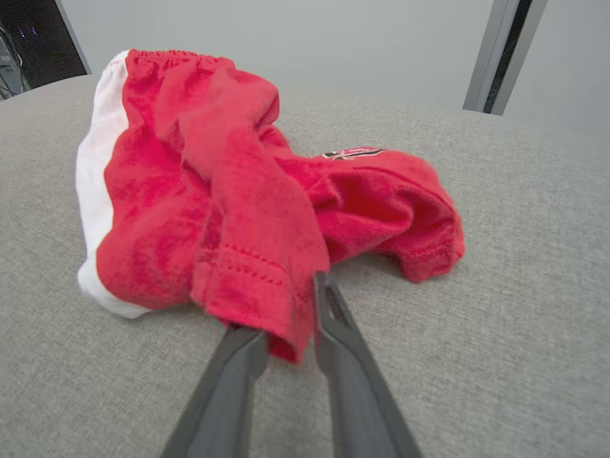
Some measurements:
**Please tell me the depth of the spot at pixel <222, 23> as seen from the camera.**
64.6 centimeters.

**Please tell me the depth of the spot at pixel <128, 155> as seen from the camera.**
15.1 centimeters.

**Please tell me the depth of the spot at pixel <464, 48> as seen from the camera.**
52.4 centimeters.

